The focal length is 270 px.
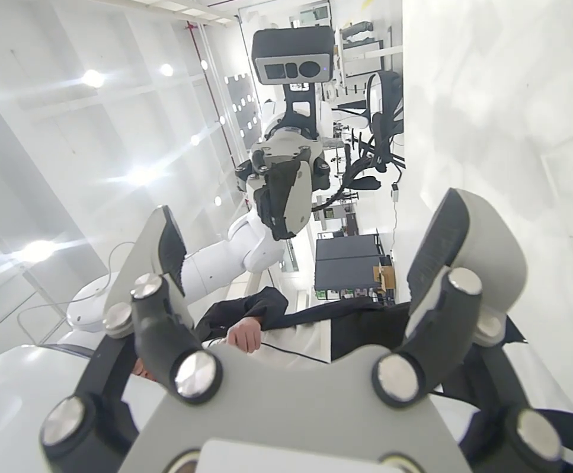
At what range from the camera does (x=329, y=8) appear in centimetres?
481.4

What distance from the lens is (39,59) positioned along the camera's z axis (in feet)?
11.267

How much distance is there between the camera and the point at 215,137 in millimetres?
6422

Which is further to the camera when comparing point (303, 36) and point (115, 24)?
point (115, 24)

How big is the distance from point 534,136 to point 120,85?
19.013 feet

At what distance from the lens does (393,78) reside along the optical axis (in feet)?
7.375

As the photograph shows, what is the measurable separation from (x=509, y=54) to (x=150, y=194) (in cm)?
565.8

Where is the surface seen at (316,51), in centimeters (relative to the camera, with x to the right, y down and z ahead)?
(2.3, -14.4, 17.9)

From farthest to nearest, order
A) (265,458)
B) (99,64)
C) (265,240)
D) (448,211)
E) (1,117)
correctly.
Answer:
(99,64) > (1,117) > (265,240) > (448,211) > (265,458)

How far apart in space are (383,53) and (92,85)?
4444mm

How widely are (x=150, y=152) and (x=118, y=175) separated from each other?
74.2 cm

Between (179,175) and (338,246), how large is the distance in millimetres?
3645

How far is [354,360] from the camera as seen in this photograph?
6.6cm

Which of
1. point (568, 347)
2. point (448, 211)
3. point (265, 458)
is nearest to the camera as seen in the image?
point (265, 458)

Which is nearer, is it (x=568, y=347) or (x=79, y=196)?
(x=568, y=347)

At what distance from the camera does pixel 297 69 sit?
19.3cm

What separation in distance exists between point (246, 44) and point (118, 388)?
7.472m

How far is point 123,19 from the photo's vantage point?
13.848ft

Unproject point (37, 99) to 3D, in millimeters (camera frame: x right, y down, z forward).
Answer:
(-3402, -1904, 3493)

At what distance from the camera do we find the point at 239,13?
538.2cm

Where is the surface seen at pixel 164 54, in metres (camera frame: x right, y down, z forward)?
(-2.553, -3.803, 5.000)

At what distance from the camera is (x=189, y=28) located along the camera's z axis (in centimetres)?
566.3
